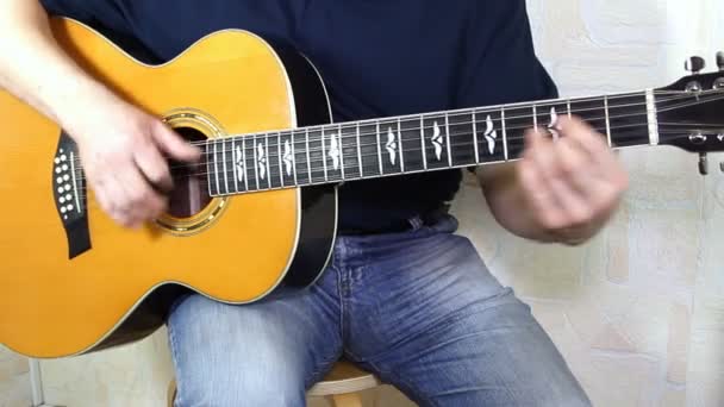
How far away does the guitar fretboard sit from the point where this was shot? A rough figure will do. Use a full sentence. From the viewpoint of this photo, the guitar fretboard is 131 cm away.
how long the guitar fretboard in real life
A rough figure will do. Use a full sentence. Judging from the image, the guitar fretboard is about 49 cm long.
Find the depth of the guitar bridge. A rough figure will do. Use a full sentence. The guitar bridge has a depth from the camera of 149 cm.
